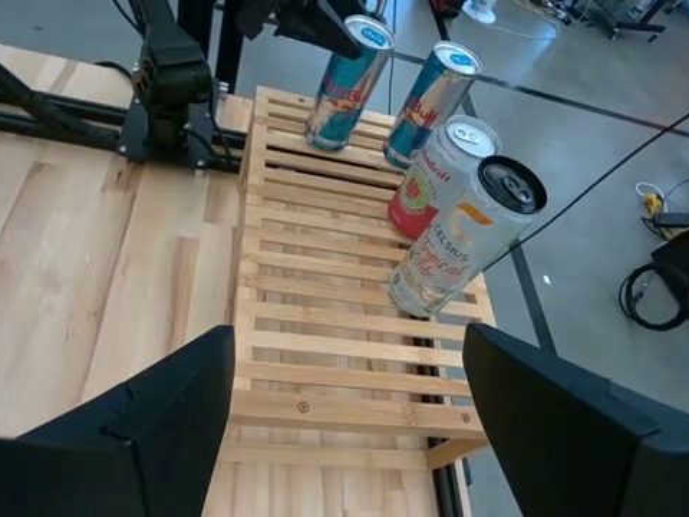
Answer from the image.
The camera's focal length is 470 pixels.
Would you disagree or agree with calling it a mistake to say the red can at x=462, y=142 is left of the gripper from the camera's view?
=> agree
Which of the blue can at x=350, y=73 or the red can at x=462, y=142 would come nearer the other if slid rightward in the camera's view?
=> the blue can
